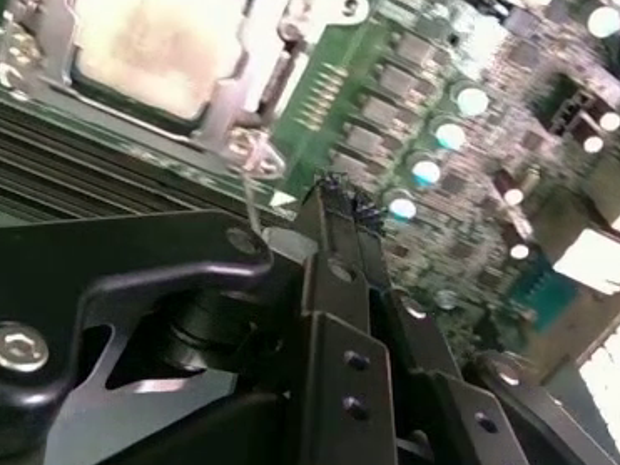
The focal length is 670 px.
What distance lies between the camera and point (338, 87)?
0.678 ft

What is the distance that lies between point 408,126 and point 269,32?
53mm

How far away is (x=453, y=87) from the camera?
0.207 metres

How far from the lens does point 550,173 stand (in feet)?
0.734

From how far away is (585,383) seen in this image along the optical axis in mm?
214

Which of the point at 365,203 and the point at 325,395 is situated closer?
the point at 325,395

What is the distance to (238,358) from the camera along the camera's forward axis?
111mm

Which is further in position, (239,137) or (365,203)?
(239,137)

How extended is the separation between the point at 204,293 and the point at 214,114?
0.110 m

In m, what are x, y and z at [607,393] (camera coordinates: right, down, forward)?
(0.091, 0.050, 0.204)

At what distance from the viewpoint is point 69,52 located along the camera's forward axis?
0.192m

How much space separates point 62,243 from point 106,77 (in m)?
0.120

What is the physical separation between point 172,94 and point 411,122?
2.92 inches

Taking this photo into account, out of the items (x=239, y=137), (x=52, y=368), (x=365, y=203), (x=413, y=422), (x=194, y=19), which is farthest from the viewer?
(x=239, y=137)

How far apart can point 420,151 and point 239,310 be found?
0.125m

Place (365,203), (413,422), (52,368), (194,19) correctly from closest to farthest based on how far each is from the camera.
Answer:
(52,368), (413,422), (365,203), (194,19)

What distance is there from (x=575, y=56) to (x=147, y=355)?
16.1 cm

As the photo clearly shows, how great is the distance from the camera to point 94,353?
9.2 centimetres

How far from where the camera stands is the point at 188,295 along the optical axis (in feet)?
0.340

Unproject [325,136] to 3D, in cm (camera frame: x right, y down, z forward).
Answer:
(0.5, -3.1, 21.5)

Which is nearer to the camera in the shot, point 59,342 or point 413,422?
point 59,342

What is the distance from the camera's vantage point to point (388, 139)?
0.703ft

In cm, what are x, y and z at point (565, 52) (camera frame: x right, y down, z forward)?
(7.6, -5.3, 20.3)
